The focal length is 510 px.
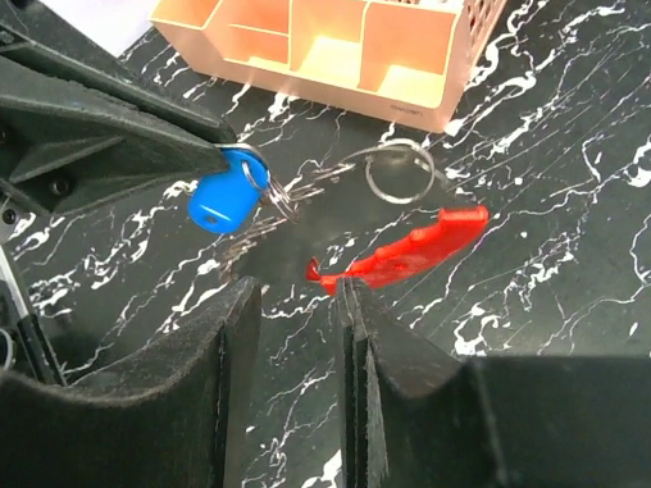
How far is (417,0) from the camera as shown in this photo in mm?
495

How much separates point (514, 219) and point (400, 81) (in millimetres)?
182

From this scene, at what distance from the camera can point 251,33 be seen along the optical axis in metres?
0.515

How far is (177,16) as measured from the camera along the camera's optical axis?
549mm

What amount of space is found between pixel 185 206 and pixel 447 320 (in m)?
0.296

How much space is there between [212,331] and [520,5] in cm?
51.0

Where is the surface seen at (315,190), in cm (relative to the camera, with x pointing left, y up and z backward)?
(0.9, 5.2, -48.5)

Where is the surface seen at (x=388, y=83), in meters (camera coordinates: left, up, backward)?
(-0.063, 0.160, -0.500)

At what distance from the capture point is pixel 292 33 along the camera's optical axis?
482 millimetres

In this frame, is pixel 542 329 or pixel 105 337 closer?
pixel 542 329

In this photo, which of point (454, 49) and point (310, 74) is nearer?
point (454, 49)

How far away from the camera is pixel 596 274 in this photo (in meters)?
0.380

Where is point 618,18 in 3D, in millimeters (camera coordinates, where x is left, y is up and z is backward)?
(-266, 205, -448)

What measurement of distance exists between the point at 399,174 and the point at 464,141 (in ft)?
0.216

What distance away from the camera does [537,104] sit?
44.4cm

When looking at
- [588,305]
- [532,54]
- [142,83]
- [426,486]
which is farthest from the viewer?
[532,54]

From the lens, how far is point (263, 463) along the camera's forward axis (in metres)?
0.412

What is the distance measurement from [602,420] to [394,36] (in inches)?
18.68

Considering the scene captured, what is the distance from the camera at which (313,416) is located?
41.2 cm

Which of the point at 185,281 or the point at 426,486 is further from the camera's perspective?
the point at 185,281

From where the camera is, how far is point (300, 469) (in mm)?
400

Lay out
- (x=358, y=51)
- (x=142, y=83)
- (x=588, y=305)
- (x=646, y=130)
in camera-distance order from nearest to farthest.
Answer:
(x=142, y=83) → (x=588, y=305) → (x=646, y=130) → (x=358, y=51)
